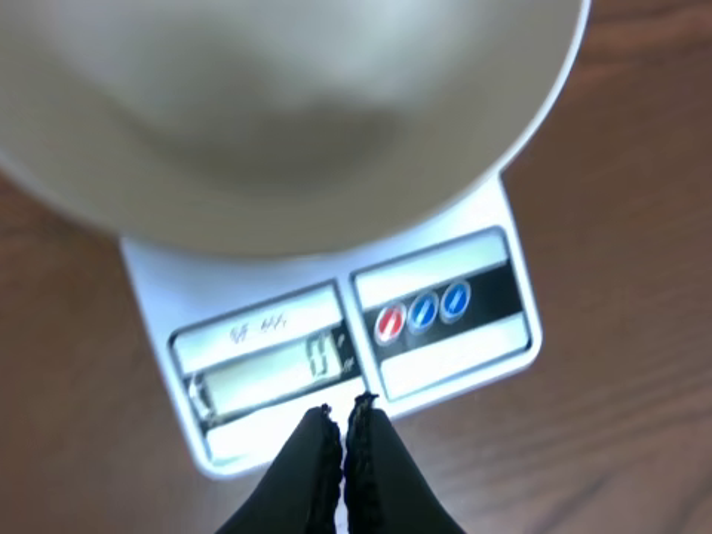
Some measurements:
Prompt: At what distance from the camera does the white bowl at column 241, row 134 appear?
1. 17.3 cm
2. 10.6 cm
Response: 1

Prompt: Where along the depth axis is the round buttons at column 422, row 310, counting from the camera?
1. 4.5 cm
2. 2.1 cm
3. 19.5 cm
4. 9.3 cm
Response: 3

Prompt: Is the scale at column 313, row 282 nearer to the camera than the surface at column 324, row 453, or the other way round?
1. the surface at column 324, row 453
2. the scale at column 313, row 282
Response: 1

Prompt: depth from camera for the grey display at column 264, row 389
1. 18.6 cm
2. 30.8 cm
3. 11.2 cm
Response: 1

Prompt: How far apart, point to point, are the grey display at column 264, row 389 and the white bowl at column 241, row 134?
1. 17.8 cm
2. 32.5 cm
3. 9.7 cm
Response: 3

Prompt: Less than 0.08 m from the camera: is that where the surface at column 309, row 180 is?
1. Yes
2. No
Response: 2

